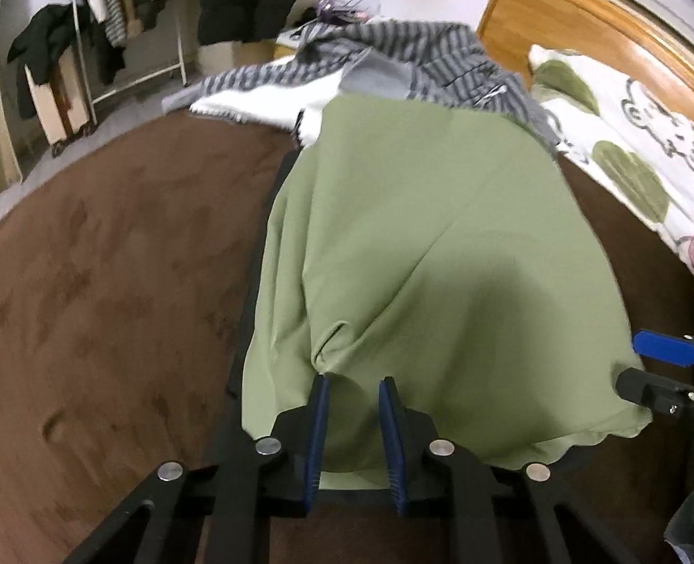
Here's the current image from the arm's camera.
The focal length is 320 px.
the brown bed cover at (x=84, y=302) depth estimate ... 0.227 m.
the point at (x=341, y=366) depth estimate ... 0.129 m.
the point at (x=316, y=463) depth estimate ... 0.073 m.
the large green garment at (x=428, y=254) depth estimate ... 0.170 m.
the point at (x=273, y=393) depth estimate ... 0.145 m.
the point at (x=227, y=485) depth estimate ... 0.058 m.
